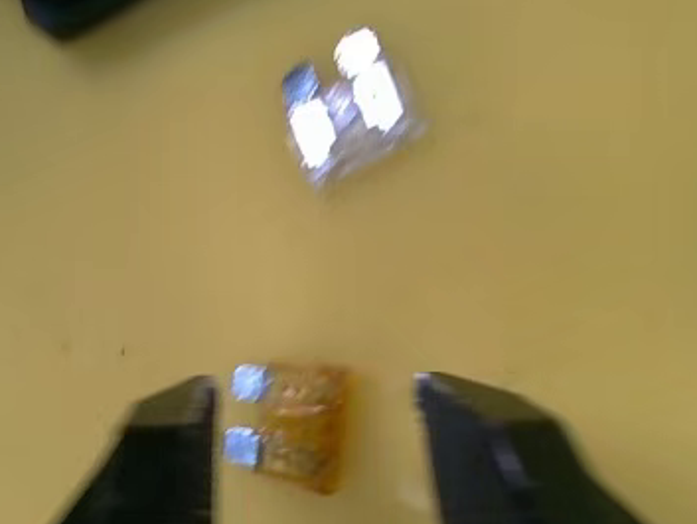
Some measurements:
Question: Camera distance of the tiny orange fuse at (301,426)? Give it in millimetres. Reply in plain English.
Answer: The camera is separated from the tiny orange fuse at (301,426) by 109 millimeters.

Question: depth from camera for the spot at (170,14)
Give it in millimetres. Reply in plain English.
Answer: The spot at (170,14) is at a depth of 133 millimeters.

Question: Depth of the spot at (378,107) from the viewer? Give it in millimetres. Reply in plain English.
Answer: The camera sees the spot at (378,107) at a depth of 117 millimeters.

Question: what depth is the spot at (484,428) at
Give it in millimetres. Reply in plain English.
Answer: The z-distance from the camera to the spot at (484,428) is 79 millimeters.

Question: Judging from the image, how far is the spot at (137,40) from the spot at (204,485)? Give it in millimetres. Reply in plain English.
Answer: A straight line from the spot at (137,40) to the spot at (204,485) would be 85 millimeters long.

